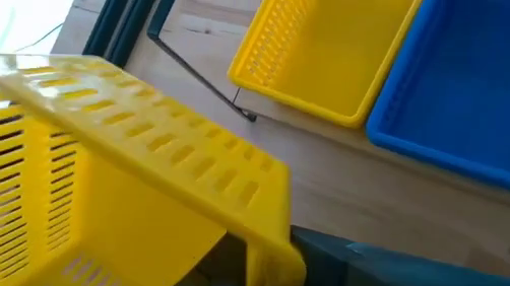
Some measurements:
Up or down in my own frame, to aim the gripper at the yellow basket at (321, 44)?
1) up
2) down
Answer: 1) up
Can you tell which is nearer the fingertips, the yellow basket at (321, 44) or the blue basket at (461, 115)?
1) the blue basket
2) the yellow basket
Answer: 1) the blue basket
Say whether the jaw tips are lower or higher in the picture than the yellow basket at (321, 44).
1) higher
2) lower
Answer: 2) lower
